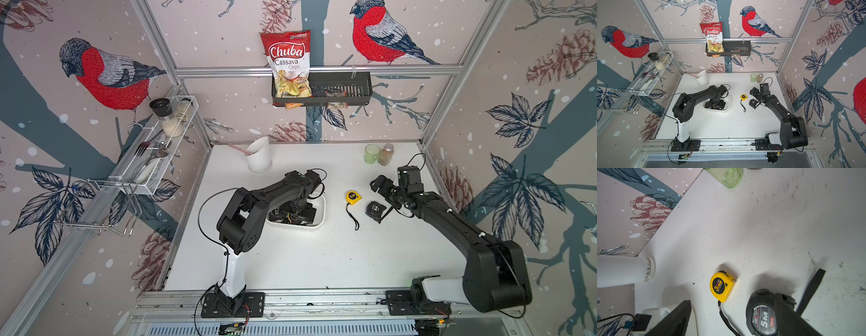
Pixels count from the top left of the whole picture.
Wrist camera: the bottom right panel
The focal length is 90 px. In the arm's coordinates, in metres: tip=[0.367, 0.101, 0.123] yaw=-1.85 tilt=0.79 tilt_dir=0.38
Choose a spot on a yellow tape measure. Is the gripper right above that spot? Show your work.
Yellow tape measure: at (721, 285)
Going straight down, the gripper lands at: (762, 284)
Offset right in the picture ≈ -0.084 m
Offset up in the picture ≈ -0.007 m
Picture right, in the arm's axes = (cos(yaw), sin(yaw)) = (cos(-1.85), sin(-1.85)) = (-0.276, -0.961)
Picture up, in the arm's axes = (-sin(yaw), cos(yaw)) = (0.961, -0.276)
Move = offset right × picture right + offset up × picture up = -0.084 × (-0.276, -0.961) + (-0.007) × (0.961, -0.276) = (0.016, 0.083) m
New position = tip + move = (0.367, 0.101) + (0.016, 0.083) = (0.383, 0.184) m
Length of the move = √(0.016² + 0.083²) = 0.085 m
Lined up (within 0.02 m)? 0.085 ≥ 0.02, so no
